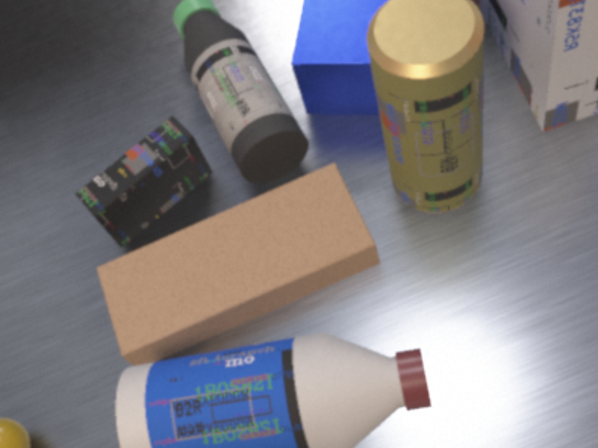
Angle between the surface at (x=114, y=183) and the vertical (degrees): 90
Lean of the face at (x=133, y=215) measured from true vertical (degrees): 0
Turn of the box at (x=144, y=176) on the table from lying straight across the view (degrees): 40
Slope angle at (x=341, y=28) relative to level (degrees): 0
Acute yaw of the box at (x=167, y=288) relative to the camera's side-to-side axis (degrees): 21
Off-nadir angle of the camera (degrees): 30
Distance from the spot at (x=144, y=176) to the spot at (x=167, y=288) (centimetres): 7.0
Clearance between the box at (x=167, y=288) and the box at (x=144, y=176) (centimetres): 2.2
